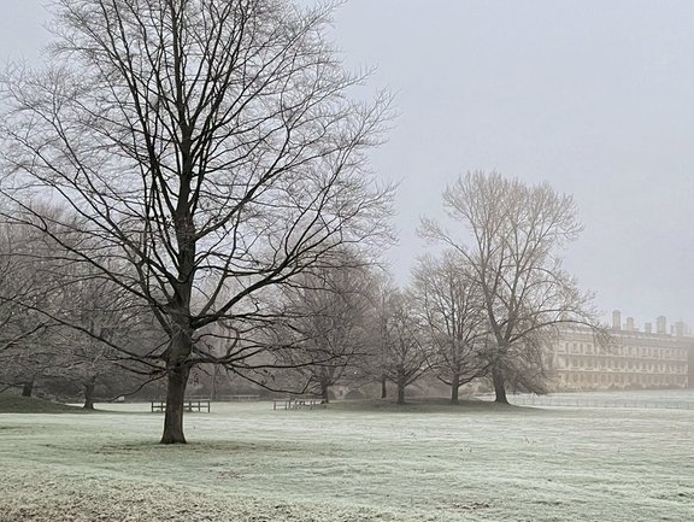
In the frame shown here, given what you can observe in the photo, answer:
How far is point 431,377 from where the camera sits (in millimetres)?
54668

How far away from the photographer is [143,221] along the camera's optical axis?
61.0ft

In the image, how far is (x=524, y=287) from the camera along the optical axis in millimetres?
46216

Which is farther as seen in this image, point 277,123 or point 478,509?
point 277,123

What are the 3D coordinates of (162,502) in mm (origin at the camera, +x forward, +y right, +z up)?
(11742, -2490, -3297)

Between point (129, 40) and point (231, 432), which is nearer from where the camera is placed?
point (129, 40)

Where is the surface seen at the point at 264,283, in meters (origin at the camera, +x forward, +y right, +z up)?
(18.78, -1.73, -0.53)

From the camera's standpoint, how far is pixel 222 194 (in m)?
19.5

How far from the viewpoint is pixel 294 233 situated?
1972cm

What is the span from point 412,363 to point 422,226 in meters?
8.35

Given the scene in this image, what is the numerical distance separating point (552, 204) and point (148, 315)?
30.9m

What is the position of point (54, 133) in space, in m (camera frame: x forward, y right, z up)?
(19.05, -6.01, 2.60)

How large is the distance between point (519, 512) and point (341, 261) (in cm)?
1039

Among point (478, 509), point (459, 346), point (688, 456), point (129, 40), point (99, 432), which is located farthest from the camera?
point (459, 346)

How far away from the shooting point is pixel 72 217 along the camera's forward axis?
21641 mm

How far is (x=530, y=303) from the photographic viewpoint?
151ft

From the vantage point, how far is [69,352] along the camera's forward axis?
117 feet

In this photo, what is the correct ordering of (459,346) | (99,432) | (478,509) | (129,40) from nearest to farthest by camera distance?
(478,509)
(129,40)
(99,432)
(459,346)

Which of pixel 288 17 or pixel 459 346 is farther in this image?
pixel 459 346

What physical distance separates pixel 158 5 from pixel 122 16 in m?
0.80

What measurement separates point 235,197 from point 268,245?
80.4 inches

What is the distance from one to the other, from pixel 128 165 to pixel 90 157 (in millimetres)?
1032

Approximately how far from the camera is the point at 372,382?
5429cm
